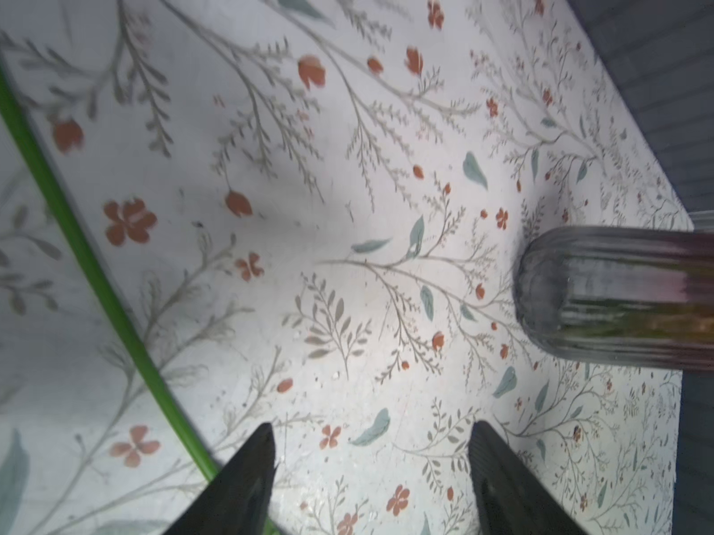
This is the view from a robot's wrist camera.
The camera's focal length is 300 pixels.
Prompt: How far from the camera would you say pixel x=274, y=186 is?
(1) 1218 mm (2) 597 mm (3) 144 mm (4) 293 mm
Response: 3

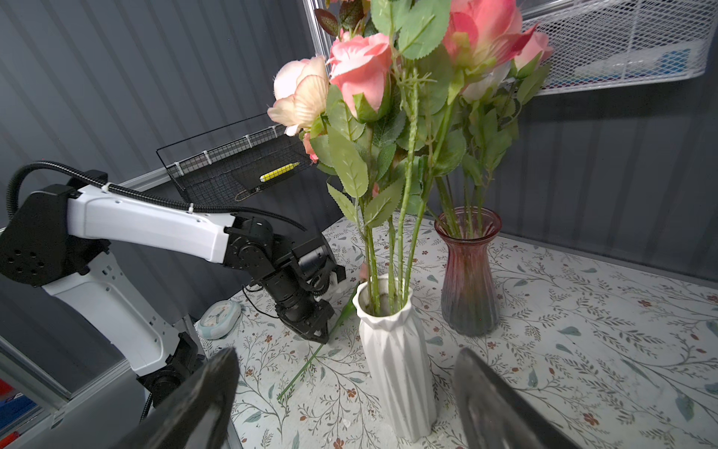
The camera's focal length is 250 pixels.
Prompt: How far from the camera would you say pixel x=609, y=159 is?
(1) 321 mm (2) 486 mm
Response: 2

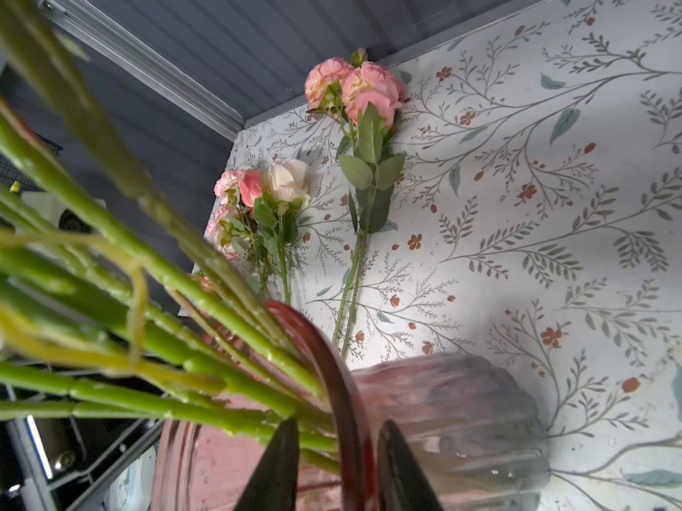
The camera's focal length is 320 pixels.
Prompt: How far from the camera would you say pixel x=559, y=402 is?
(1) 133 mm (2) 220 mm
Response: 2

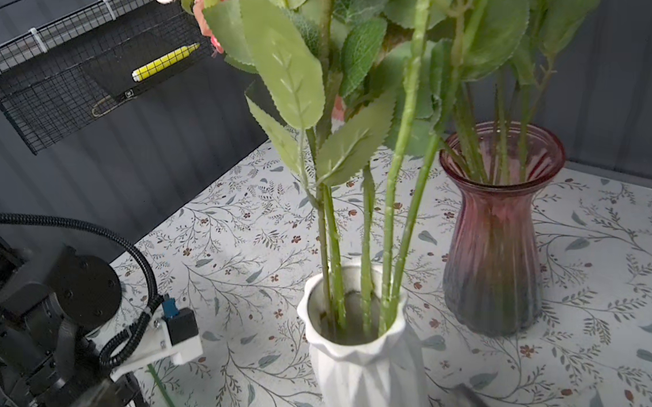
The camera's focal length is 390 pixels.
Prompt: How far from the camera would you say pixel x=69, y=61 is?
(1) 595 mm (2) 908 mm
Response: 1

